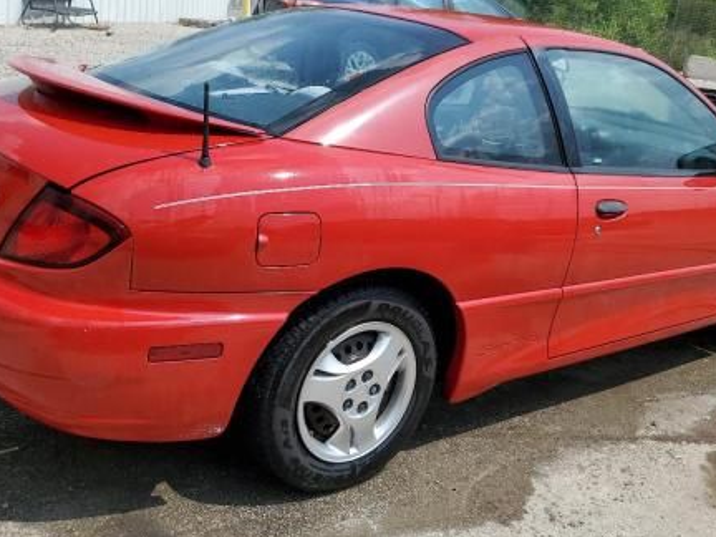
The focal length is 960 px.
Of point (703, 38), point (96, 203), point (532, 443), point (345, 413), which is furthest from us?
point (703, 38)

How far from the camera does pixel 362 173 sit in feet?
9.28

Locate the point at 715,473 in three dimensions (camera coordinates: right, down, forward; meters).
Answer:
(1.34, 0.77, 3.62)

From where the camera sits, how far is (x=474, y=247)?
3084mm

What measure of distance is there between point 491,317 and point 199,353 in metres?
1.09

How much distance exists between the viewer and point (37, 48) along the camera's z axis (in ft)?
39.8

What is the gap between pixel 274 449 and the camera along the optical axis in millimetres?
2898

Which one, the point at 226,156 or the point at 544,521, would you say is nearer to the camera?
the point at 226,156

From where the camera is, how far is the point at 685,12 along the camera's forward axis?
25912 millimetres

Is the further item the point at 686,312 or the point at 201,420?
the point at 686,312

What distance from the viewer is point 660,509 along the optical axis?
130 inches

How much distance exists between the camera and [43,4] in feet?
48.5

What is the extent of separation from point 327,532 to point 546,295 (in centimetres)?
114

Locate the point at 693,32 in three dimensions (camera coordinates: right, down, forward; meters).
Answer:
(9.23, -6.50, 25.98)

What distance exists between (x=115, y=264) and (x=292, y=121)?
0.75 m

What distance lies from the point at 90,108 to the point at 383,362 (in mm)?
1209

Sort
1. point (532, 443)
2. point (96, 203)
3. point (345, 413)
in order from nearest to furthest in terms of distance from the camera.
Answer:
point (96, 203), point (345, 413), point (532, 443)

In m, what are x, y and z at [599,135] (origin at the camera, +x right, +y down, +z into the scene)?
(0.92, -0.51, 3.64)

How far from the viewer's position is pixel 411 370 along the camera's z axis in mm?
3152

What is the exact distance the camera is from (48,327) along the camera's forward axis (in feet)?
8.14

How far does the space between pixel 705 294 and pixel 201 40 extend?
2.40 meters

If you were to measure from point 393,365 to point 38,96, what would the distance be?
1452 mm

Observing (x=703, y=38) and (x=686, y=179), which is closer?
(x=686, y=179)
